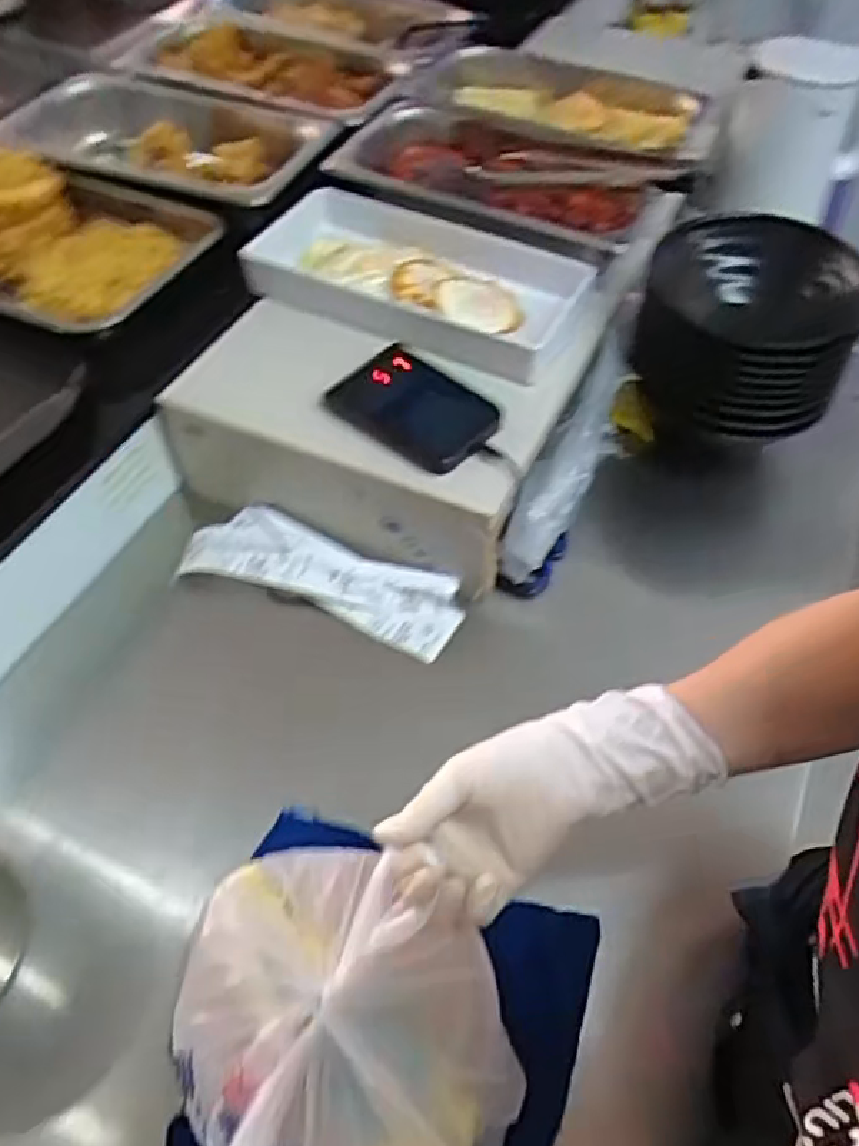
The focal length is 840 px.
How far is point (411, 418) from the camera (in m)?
0.678
